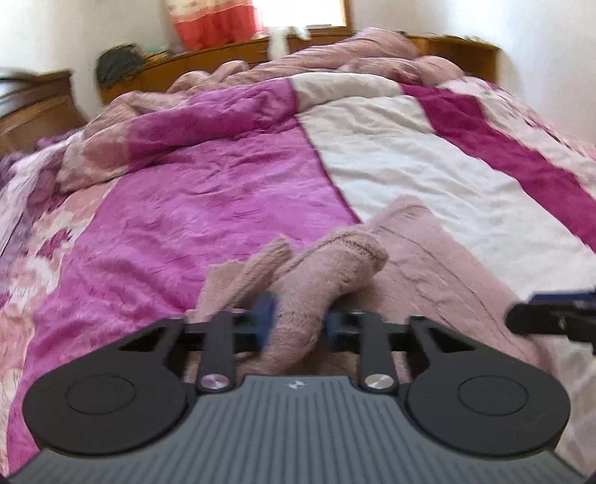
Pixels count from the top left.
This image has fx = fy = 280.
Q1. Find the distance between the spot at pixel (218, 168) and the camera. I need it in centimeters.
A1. 46.3 centimeters

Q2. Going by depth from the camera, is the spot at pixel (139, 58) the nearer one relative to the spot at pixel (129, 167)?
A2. nope

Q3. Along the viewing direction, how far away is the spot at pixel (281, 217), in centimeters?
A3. 32.7 centimeters

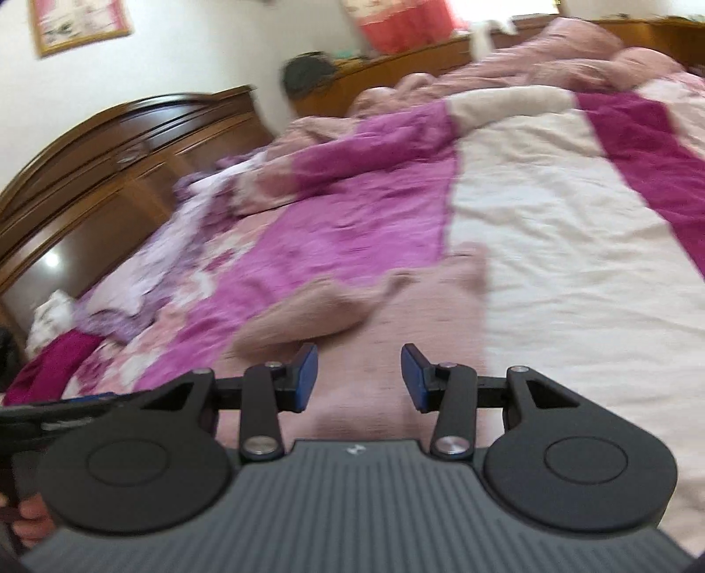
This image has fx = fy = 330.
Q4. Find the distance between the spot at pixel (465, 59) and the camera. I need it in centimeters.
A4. 175.8 centimeters

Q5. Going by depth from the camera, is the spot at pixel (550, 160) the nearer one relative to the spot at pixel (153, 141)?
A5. yep

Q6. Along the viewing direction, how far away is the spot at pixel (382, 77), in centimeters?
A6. 202.5 centimeters

